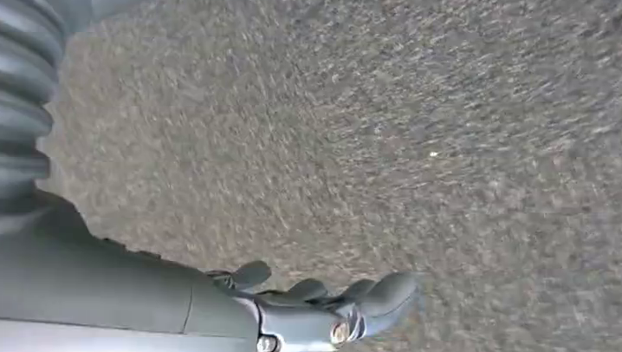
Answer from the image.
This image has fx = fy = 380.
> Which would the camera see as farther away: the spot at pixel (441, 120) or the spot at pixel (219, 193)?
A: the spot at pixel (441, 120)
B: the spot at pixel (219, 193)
B
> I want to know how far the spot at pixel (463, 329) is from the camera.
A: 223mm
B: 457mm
B
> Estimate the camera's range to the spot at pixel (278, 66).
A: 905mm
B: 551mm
B
